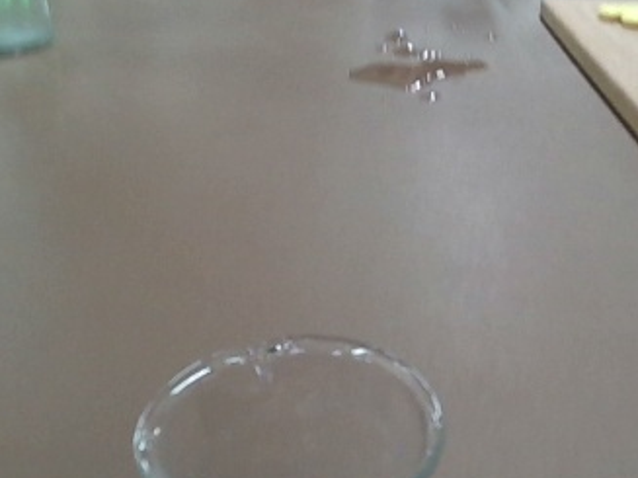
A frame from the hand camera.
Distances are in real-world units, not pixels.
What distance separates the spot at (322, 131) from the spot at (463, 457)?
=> The vector from the spot at (322, 131) to the spot at (463, 457) has a length of 10.3 inches.
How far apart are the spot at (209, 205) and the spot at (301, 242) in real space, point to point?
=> Between the spot at (209, 205) and the spot at (301, 242), the distance is 2.2 inches.
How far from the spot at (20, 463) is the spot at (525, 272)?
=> distance from the spot at (525, 272) to the spot at (20, 463) is roughly 7.8 inches
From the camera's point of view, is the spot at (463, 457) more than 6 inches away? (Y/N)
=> Y
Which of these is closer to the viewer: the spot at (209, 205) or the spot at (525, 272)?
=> Depth-wise, of the spot at (209, 205) and the spot at (525, 272), the nearer is the spot at (525, 272).
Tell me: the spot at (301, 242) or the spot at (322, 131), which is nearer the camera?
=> Of the spot at (301, 242) and the spot at (322, 131), the one in front from the camera's view is the spot at (301, 242).
